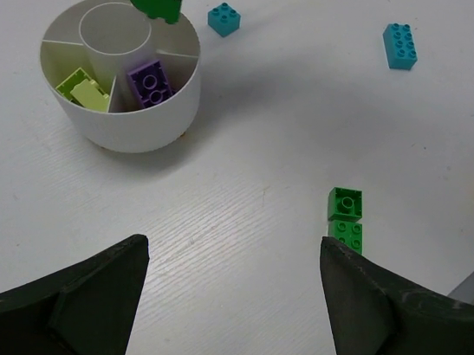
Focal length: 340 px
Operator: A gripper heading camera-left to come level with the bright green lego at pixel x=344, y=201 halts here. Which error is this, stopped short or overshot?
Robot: Overshot.
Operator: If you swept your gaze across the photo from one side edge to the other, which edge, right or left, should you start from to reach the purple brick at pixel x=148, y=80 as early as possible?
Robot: Left.
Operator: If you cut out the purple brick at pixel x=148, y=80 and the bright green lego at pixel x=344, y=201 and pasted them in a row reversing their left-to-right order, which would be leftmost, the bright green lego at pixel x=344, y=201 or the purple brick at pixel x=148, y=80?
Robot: The bright green lego.
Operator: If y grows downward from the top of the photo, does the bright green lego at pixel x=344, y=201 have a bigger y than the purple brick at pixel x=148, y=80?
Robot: Yes.
